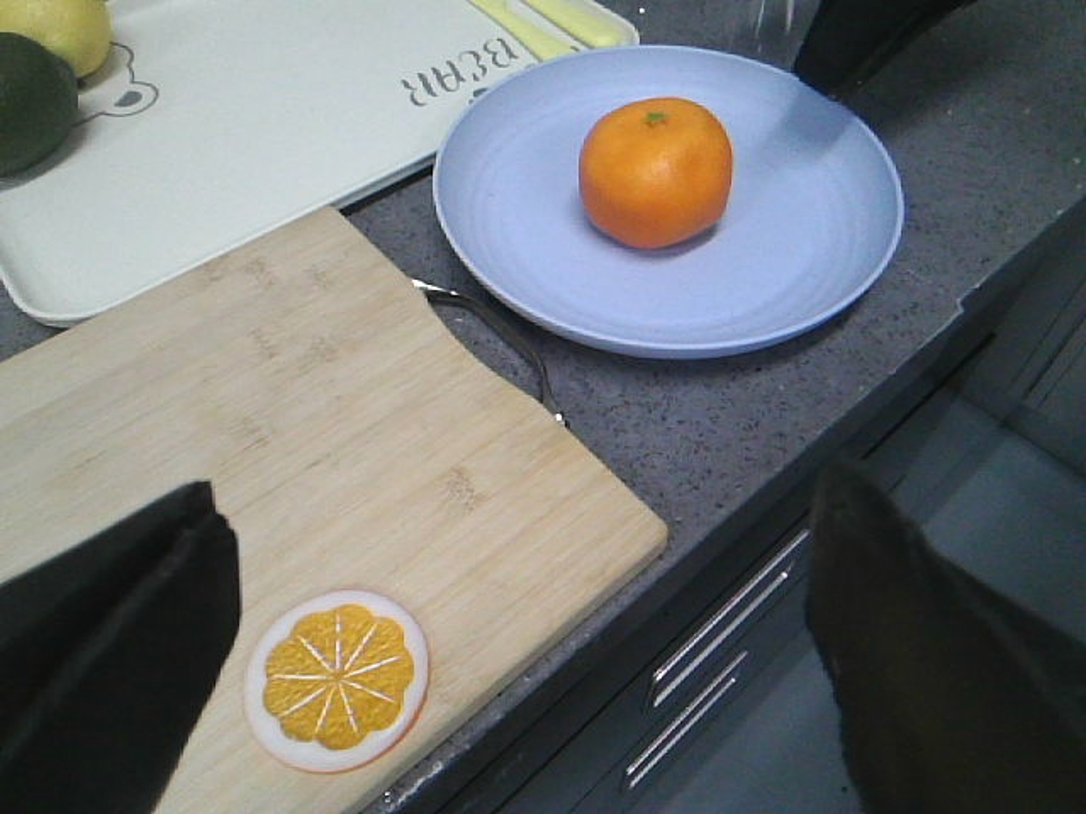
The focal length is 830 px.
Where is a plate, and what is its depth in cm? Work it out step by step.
Position in the image: (798, 221)
Edges: (433, 202), (903, 202)
Apparent size = 903 − 433 = 470 px
Actual size ≈ 21.8 cm
Distance = focal length × actual size ÷ apparent size = 830 × 21.8 ÷ 470 = 38.5 cm
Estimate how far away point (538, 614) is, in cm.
28.3
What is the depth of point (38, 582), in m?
0.073
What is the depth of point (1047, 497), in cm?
129.7
